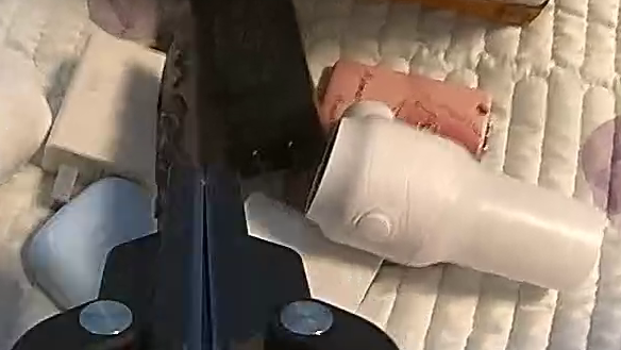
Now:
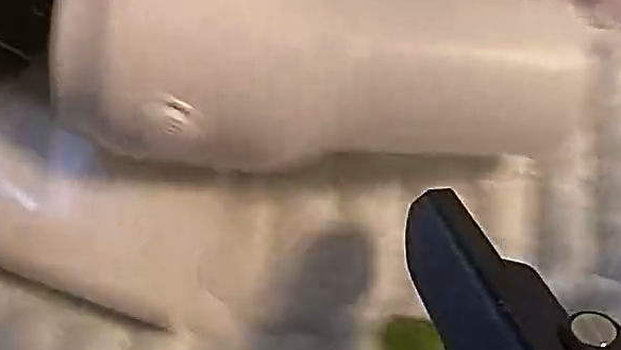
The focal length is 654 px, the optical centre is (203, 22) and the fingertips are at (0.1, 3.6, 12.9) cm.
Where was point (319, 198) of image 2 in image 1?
[427, 286]
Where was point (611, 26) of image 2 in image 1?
out of view
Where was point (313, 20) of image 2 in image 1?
[463, 188]
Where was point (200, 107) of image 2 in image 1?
[395, 223]
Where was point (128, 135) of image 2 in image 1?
[346, 230]
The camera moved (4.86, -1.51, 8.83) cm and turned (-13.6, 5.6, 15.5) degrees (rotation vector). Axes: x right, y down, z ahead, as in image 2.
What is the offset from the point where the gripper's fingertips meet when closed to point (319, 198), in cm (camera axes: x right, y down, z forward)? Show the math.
Same point in image 1: (427, 286)
Lens distortion: too large to triangulate
Estimated depth ≈ 13.6 cm
Right of the camera ≈ 2.5 cm
Down from the camera ≈ 3.8 cm
From the fingertips = (right, down, depth) − fingertips = (2.5, 3.8, 13.6) − (0.1, 3.6, 12.9) = (2.4, 0.2, 0.7) cm
Would the fingertips close on that exact spot? maybe
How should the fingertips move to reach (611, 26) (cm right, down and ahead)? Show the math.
Same point in image 1: out of view, so can't triangulate
Estimated depth ≈ 13.3 cm
Right of the camera ≈ 9.7 cm
Down from the camera ≈ 0.1 cm
From the fingertips = (right, down, depth) − fingertips = (9.7, 0.1, 13.3) − (0.1, 3.6, 12.9) = (9.6, -3.5, 0.4) cm
Would the fingertips close on that exact spot? no
